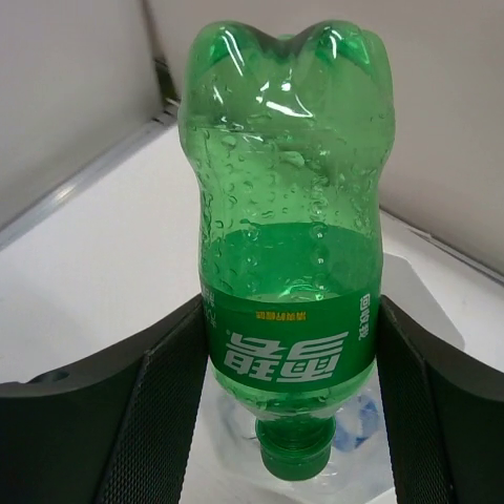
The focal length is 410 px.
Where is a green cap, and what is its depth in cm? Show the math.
Position in the image: (291, 464)
Endpoints: (260, 451), (329, 448)
Size in the image = sqrt((329 - 260)^2 + (451 - 448)^2) = 69 px
Real size ≈ 2.7 cm
Distance = focal length * real size / size in the image = 410 * 2.7 / 69 = 16.0 cm
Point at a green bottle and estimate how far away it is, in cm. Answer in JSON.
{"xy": [286, 125], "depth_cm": 10.8}
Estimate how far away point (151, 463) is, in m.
0.09
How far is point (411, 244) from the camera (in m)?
0.72
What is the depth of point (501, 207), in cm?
61.1
